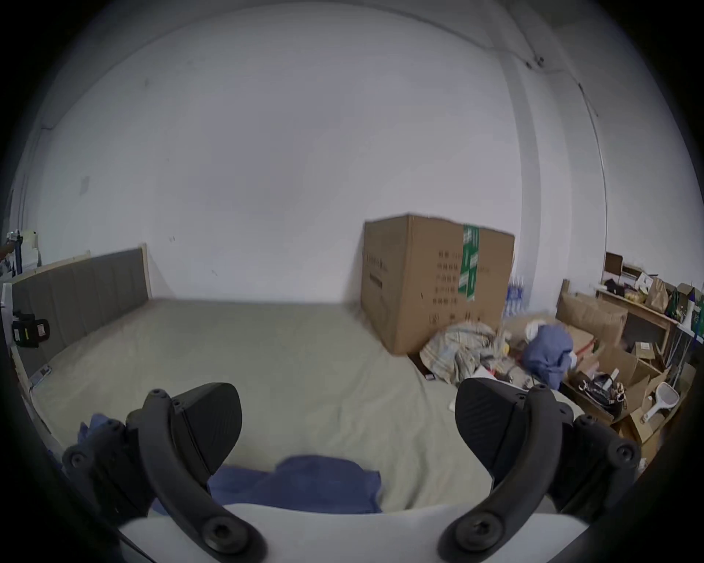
Q1. Of the surface at 230,350 and the surface at 184,299, is the latter farther from the camera?
A1. yes

Q2. Of the surface at 437,195 and the surface at 252,134, is the latter farther from the camera?
A2. no

Q3. Please report the distance between the lens and the surface at 190,293. Tell me briefly.
A3. Estimated at 1102 millimeters.

Q4. Estimate the camera's range to the surface at 313,210. Tell me briefly.
A4. Estimated at 1132 millimeters.

Q5. Let me know the depth of the surface at 341,215. Tell me briefly.
A5. Roughly 1163 millimeters.

Q6. Give the 3D distance separating the surface at 230,350 and the surface at 437,195. Tell me briefly.
A6. About 1406 millimeters.

Q7. What is the distance between the surface at 341,215 and the surface at 252,134, measured point to point? Tell me briefly.
A7. approx 754 millimeters

